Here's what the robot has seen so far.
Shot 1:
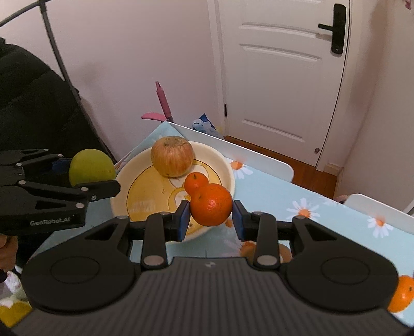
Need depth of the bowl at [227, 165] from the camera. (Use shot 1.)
Along the camera's viewing axis, the bowl at [227, 165] is 30.7 cm out.

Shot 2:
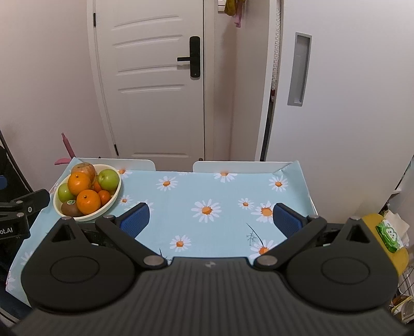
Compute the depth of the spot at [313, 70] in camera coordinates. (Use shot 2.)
Measured from the camera, the spot at [313, 70] is 41.4 cm away.

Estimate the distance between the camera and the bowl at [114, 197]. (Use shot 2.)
From the lens, the bowl at [114, 197] is about 39.2 cm away.

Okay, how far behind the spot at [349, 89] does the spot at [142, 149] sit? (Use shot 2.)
How much farther the spot at [142, 149] is than the spot at [349, 89] from the camera: 110.6 cm.

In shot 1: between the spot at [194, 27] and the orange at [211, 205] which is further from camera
Of the pair the spot at [194, 27] and the orange at [211, 205], the one farther out is the spot at [194, 27].

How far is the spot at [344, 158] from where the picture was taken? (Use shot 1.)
Along the camera's viewing axis, the spot at [344, 158] is 107.6 cm out.

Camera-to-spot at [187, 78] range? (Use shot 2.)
The spot at [187, 78] has a depth from the camera of 119.3 cm.

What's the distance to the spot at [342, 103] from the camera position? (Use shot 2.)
The camera is separated from the spot at [342, 103] by 46.1 cm.

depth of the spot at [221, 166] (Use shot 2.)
The photo places the spot at [221, 166] at a depth of 50.8 cm.

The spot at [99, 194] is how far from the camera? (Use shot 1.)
The depth of the spot at [99, 194] is 16.1 cm.

